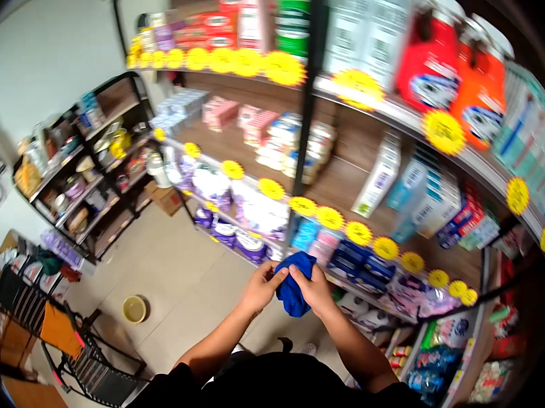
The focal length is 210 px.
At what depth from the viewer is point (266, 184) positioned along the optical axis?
0.71 meters

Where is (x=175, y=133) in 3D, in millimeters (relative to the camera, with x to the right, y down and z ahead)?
(-466, -344, 890)

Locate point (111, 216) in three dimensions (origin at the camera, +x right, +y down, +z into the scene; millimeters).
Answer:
(-1587, 137, 1613)

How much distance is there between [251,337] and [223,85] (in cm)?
163.5

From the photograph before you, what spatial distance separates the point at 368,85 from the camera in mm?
312

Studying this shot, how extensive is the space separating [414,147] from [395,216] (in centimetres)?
28.2

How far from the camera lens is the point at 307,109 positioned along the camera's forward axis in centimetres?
42.4

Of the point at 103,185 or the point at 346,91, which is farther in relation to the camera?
the point at 103,185

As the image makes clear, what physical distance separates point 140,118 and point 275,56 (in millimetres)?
1647

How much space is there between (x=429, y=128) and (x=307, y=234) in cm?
76.0

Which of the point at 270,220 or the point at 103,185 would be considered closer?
the point at 270,220

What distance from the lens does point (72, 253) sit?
3.935 feet

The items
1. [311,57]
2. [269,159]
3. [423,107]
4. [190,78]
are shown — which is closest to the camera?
[423,107]

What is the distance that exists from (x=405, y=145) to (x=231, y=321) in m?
0.70

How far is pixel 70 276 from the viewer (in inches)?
55.44

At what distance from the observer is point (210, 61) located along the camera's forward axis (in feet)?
1.49

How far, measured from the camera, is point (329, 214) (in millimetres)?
658

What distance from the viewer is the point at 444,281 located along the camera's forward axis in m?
0.52

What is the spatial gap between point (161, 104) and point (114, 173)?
40.90 inches

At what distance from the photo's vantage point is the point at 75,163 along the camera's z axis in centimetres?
105.9

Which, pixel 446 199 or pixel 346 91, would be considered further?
pixel 446 199

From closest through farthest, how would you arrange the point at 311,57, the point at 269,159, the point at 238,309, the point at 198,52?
the point at 311,57
the point at 238,309
the point at 198,52
the point at 269,159

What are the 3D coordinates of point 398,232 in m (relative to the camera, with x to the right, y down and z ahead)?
(0.415, 0.094, 0.593)
